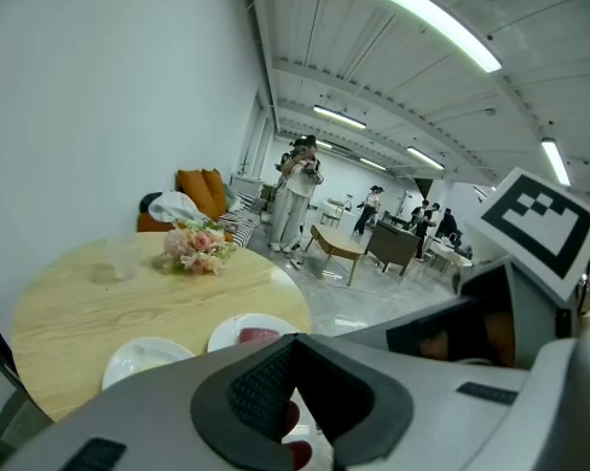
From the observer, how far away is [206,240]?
0.395 metres

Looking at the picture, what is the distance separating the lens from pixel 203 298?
0.317 metres

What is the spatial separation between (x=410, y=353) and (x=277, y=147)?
5.291 m

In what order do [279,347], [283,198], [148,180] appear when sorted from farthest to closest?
1. [283,198]
2. [148,180]
3. [279,347]

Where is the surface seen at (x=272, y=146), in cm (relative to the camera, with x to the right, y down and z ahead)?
(-59.8, -242.7, 471.1)

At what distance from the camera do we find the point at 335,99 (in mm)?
3288

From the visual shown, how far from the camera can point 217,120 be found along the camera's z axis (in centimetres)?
178.1

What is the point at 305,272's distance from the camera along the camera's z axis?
2144 millimetres

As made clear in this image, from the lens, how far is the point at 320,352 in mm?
78

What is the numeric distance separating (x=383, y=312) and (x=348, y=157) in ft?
13.491

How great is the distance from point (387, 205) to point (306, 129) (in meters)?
3.062

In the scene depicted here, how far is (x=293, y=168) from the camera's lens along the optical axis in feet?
7.090

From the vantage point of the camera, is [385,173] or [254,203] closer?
[254,203]

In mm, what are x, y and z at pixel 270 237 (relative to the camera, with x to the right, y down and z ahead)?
(-340, 23, 2489)

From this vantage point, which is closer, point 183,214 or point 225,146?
point 183,214

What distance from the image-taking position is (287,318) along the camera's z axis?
33.5cm

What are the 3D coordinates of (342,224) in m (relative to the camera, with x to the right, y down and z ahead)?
(1.022, -0.251, 3.847)

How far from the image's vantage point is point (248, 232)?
6.013ft

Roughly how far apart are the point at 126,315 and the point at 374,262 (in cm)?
357.3

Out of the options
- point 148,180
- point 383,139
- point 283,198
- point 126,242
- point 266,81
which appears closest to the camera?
point 126,242

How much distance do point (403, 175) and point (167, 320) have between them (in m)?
5.852

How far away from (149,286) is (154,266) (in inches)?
3.08

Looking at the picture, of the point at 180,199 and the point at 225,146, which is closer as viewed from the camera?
the point at 180,199
